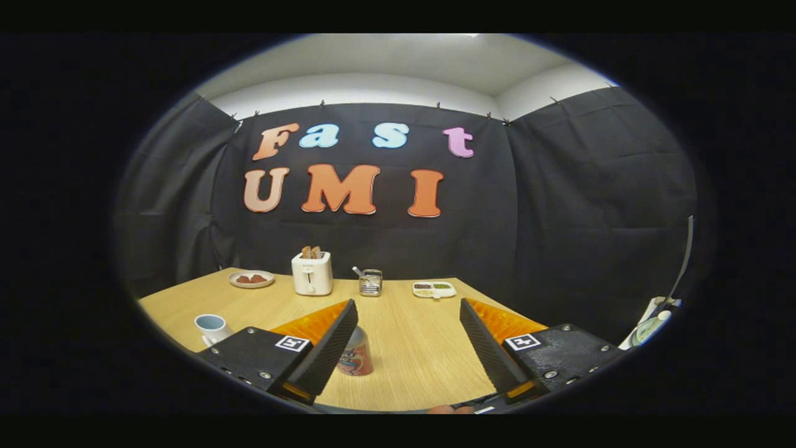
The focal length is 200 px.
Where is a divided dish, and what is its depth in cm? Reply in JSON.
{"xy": [435, 289], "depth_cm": 75.8}
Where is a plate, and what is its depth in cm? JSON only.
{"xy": [250, 279], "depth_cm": 66.5}
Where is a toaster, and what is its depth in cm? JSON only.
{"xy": [312, 274], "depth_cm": 63.7}
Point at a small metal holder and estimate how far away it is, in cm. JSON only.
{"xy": [370, 283], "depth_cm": 71.9}
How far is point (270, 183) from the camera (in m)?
0.93
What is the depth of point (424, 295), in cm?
70.6
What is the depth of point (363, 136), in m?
0.99
